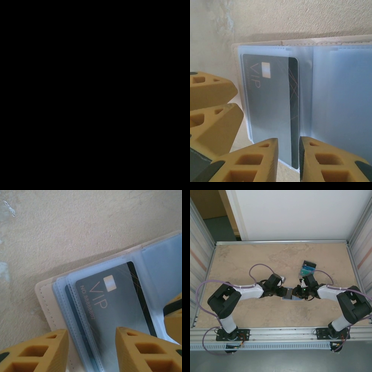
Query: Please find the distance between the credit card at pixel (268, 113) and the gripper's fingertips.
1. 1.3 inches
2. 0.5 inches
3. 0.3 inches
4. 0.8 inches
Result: 1
